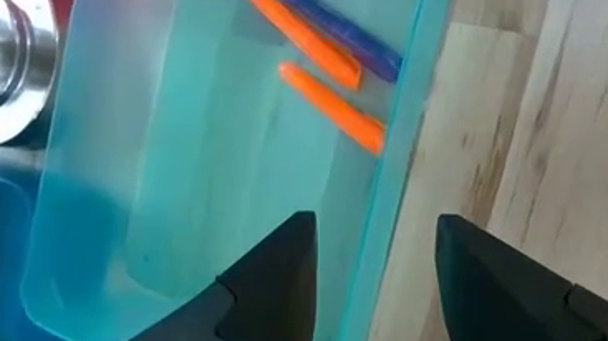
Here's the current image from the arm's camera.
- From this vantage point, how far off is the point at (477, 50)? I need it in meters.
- 0.256m
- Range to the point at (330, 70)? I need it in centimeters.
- 28.0cm
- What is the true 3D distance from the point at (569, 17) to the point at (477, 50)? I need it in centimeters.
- 4.3cm
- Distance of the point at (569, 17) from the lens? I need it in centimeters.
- 23.8cm
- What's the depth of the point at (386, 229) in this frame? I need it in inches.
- 11.0in
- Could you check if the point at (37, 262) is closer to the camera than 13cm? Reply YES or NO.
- NO
